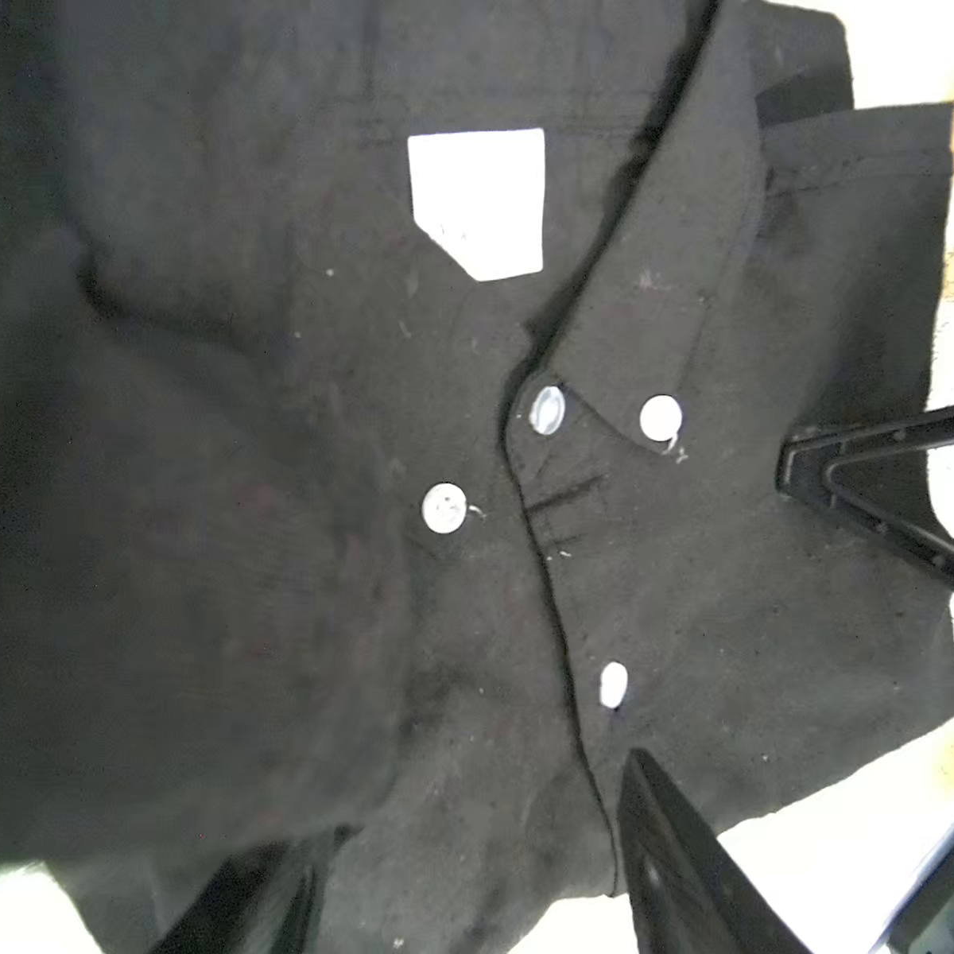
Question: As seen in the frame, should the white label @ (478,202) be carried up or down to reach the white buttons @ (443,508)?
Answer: down

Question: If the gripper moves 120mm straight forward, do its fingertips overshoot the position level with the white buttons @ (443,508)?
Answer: yes

